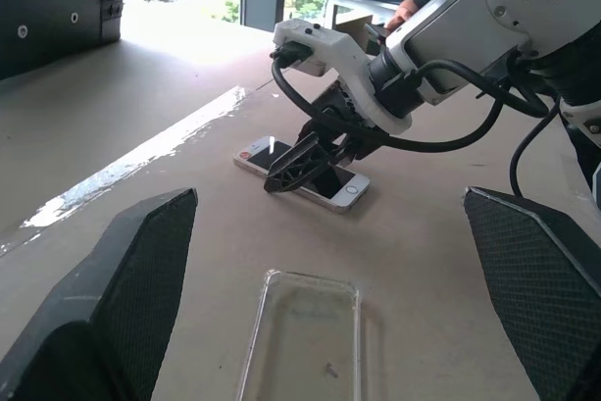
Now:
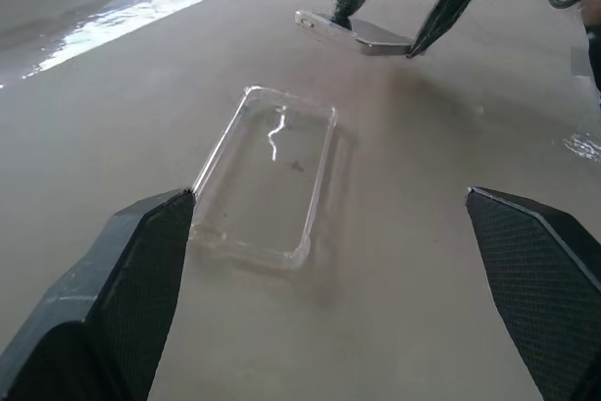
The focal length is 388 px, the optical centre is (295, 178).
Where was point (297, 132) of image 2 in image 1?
[324, 322]
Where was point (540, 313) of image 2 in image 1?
on the gripper
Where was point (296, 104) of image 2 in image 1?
[317, 282]
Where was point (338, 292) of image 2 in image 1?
out of view
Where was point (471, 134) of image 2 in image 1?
hidden
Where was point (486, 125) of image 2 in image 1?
hidden
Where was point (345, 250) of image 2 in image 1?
out of view
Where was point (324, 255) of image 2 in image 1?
out of view
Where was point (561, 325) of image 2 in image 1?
on the gripper
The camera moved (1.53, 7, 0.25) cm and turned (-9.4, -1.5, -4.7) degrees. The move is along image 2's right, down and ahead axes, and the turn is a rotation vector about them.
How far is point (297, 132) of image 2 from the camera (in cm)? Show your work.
Same point in image 1: (324, 322)
Lens distortion: small
Without the rotation = (324, 322) rotated by (9.4, 1.5, 4.7) degrees = (324, 256)
Parallax in y = 256 - 132 = 124 px
Pixels from centre = 256 - 178 = 78 px
Depth = (focal length * move down - pixels from centre * move ahead) / parallax = (388 * 7 - 78 * 0.25) / 124 = (2716 - 19.5) / 124 = 2696.5 / 124 = 21.7 cm
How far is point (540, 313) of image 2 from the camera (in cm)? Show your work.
Same point in image 1: it moves with the camera, so can't triangulate
Depth by eye ≈ 7.1 cm
